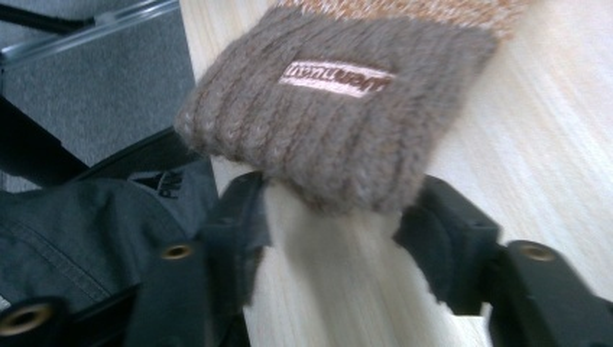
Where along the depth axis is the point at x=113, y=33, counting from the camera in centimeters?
101.4 cm
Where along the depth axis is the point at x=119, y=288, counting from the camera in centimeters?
20.2 cm
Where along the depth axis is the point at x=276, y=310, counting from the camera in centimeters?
11.3 cm
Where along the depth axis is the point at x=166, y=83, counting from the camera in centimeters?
92.8 cm
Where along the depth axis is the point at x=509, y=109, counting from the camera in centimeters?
12.8 cm
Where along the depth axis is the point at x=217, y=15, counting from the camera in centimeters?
16.5 cm
